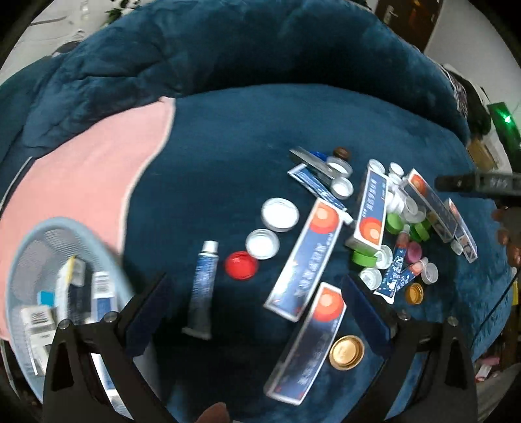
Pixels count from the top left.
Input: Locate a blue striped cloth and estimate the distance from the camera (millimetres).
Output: I can't tell, because I don't see any blue striped cloth.
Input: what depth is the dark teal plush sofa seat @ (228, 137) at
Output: 282 mm
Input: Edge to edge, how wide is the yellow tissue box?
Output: The camera can't see the yellow tissue box from here.
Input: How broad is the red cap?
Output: 30 mm
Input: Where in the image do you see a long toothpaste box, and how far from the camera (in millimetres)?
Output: (309, 338), 148 mm
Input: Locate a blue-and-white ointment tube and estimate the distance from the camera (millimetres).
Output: (203, 286), 174 mm
